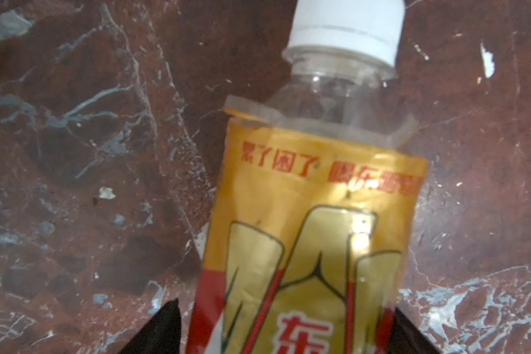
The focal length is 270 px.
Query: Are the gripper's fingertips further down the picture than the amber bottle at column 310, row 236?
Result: Yes.
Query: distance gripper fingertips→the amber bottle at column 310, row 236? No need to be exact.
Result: Estimated at 5 centimeters.
